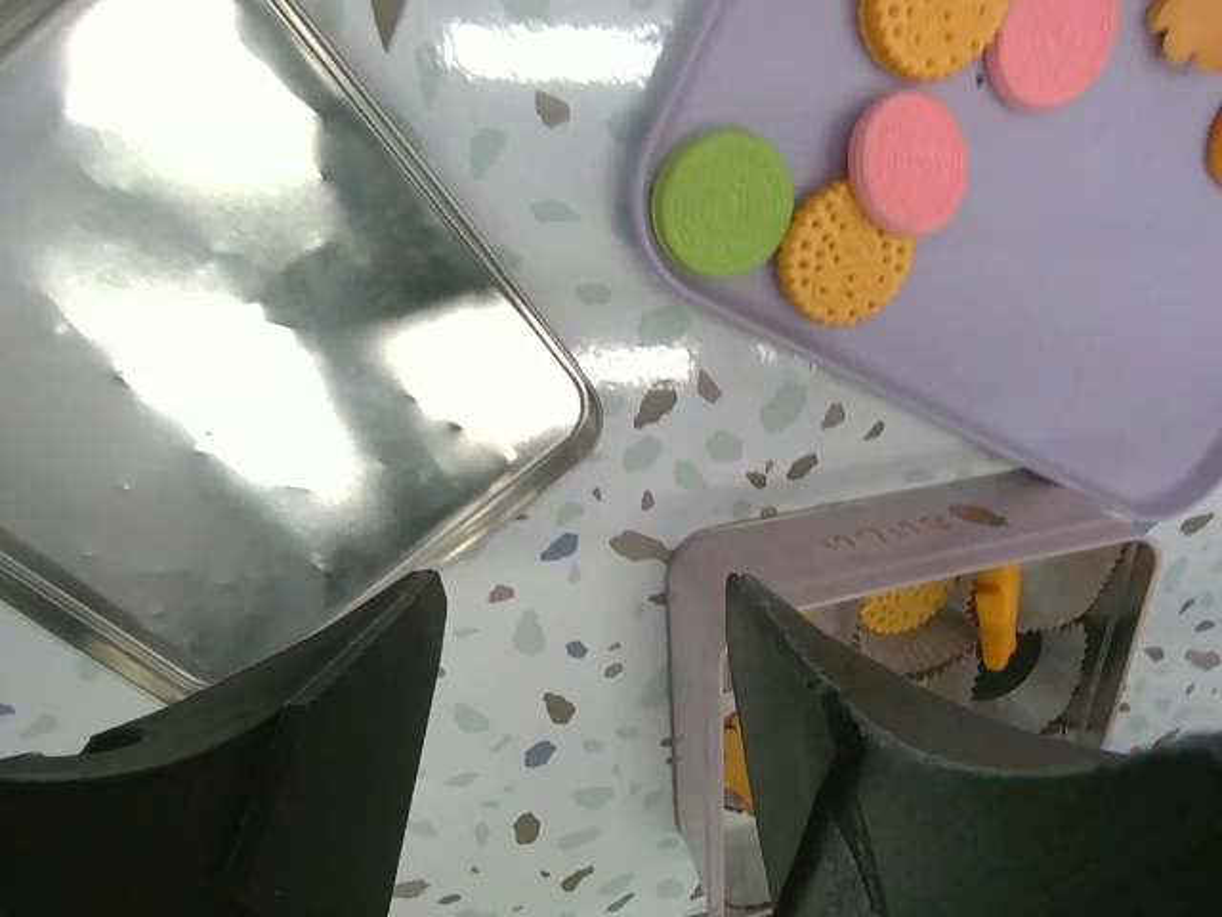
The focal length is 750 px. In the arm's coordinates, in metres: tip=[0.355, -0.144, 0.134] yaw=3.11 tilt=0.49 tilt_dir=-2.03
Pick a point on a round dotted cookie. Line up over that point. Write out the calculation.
Round dotted cookie: pixel (842, 266)
Where the gripper would land: (520, 407)
Gap right in the picture: about 0.107 m
Gap up in the picture: about 0.045 m
Picture right, in the arm's axes = (cos(yaw), sin(yaw)) = (cos(3.11), sin(3.11)) = (-1.000, 0.032)
Picture up, in the arm's axes = (-sin(yaw), cos(yaw)) = (-0.032, -1.000)
Move = gap right * picture right + gap up * picture up = 0.107 * (-1.000, 0.032) + 0.045 * (-0.032, -1.000) = (-0.108, -0.042) m
Target = tip + move = (0.355, -0.144) + (-0.108, -0.042) = (0.247, -0.186) m
Distance to move = sqrt((-0.108)^2 + (-0.042)^2) = 0.116 m
Lined up already (within 0.02 m)? 0.116 >= 0.02, so no
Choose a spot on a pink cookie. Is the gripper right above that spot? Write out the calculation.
Pink cookie: pixel (905, 148)
Where the gripper would land: (520, 407)
Gap right in the picture: about 0.122 m
Gap up in the picture: about 0.082 m
Picture right, in the arm's axes = (cos(yaw), sin(yaw)) = (cos(3.11), sin(3.11)) = (-1.000, 0.032)
Picture up, in the arm's axes = (-sin(yaw), cos(yaw)) = (-0.032, -1.000)
Move = gap right * picture right + gap up * picture up = 0.122 * (-1.000, 0.032) + 0.082 * (-0.032, -1.000) = (-0.125, -0.078) m
Target = tip + move = (0.355, -0.144) + (-0.125, -0.078) = (0.230, -0.222) m
Distance to move = sqrt((-0.125)^2 + (-0.078)^2) = 0.147 m
Lined up (within 0.02 m)? 0.147 >= 0.02, so no
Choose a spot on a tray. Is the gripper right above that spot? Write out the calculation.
Tray: pixel (1051, 329)
Where the gripper would land: (520, 407)
Gap right in the picture: about 0.208 m
Gap up in the picture: about 0.018 m
Picture right, in the arm's axes = (cos(yaw), sin(yaw)) = (cos(3.11), sin(3.11)) = (-1.000, 0.032)
Picture up, in the arm's axes = (-sin(yaw), cos(yaw)) = (-0.032, -1.000)
Move = gap right * picture right + gap up * picture up = 0.208 * (-1.000, 0.032) + 0.018 * (-0.032, -1.000) = (-0.209, -0.011) m
Target = tip + move = (0.355, -0.144) + (-0.209, -0.011) = (0.146, -0.155) m
Distance to move = sqrt((-0.209)^2 + (-0.011)^2) = 0.209 m
Lined up (within 0.02 m)? 0.209 >= 0.02, so no
